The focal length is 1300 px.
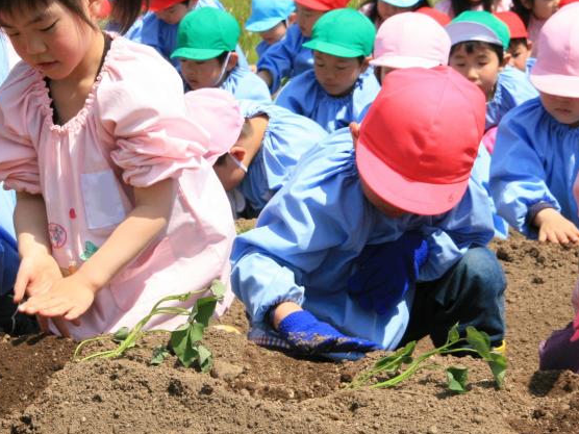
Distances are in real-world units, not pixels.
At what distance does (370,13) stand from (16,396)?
6133 mm

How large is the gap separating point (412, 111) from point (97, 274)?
3.21 ft

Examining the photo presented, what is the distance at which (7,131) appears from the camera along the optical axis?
366 centimetres

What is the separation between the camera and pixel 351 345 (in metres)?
3.48

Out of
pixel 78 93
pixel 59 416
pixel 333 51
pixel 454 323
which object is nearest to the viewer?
pixel 59 416

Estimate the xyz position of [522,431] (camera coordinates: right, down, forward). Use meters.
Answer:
(0.51, 0.47, 2.87)

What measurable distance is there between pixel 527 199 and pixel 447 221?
1201mm

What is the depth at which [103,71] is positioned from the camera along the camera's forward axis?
3550 mm

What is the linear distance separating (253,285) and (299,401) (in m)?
0.63

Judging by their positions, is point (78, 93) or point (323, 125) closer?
point (78, 93)

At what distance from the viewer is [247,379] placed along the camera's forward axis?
317 centimetres

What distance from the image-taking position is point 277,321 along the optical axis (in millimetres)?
3569

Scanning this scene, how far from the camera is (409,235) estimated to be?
4.01 metres

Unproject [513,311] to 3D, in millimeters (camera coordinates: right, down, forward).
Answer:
(897, 379, 5230)

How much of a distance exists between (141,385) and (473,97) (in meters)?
1.37

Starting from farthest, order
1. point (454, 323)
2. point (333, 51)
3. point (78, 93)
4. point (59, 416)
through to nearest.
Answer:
point (333, 51) → point (454, 323) → point (78, 93) → point (59, 416)

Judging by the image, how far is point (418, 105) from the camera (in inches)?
142

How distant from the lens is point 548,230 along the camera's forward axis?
4.78 meters

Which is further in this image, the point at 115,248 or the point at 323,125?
the point at 323,125

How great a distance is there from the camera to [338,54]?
21.7 feet

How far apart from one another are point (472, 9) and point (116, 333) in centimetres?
545

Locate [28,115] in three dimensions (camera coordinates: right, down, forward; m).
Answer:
(-0.73, -0.29, 3.61)

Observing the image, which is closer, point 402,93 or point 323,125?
point 402,93
